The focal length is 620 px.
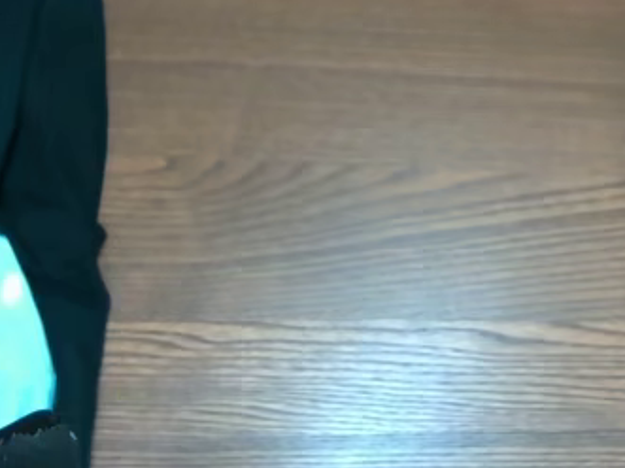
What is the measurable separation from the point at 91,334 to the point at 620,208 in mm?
390

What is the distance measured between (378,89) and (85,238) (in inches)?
9.69

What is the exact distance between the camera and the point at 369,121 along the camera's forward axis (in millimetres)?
477

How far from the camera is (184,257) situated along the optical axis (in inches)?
16.59

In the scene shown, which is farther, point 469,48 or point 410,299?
point 469,48

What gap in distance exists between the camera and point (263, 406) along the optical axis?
385mm

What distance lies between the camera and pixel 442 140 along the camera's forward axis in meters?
0.474

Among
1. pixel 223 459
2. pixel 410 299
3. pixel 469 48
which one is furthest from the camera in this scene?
pixel 469 48

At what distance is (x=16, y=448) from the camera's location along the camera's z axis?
0.277 ft

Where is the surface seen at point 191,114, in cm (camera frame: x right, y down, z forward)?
(-8.9, -9.0, 46.9)

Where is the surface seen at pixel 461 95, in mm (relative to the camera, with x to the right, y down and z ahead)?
(123, -114, 494)

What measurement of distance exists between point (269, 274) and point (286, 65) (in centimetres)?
17.9

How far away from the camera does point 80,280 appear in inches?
15.60

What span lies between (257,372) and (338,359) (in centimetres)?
5.2

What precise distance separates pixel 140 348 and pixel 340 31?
0.984 feet

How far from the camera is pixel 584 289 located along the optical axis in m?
0.430

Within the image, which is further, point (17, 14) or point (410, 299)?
point (17, 14)

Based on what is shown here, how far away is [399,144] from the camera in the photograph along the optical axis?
0.471 metres

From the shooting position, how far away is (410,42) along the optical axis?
513 mm

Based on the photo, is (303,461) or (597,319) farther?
(597,319)

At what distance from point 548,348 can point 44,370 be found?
1.052 feet

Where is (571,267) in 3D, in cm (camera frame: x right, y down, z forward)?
(19.1, 2.4, 43.7)

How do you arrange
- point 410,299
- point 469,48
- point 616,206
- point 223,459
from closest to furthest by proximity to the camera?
point 223,459 < point 410,299 < point 616,206 < point 469,48
